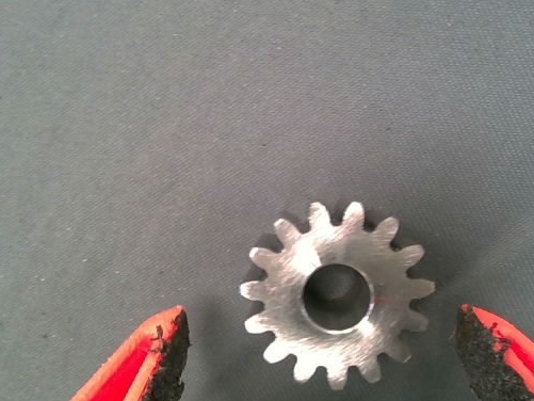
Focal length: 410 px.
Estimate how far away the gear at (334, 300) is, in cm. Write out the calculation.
Actual span: about 3.8 cm
Edges: (322, 365), (354, 202)
Span in the image = sqrt((354 - 322)^2 + (365 - 202)^2) = 166 px
Depth = focal length * actual span / span in the image = 410 * 3.8 / 166 = 9.4 cm
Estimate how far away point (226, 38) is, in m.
0.107
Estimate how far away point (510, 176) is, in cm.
11.0
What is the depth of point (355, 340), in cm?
9.3
